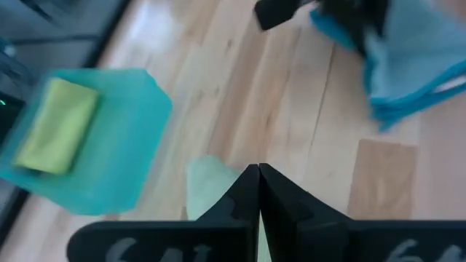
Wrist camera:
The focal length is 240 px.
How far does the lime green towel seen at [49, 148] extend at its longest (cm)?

about 14.5 centimeters

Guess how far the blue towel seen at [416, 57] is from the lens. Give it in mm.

about 222 millimeters

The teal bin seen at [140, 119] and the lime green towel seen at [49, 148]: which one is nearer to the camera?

the teal bin

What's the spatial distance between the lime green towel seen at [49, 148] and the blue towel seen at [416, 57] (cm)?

about 50.4 centimeters

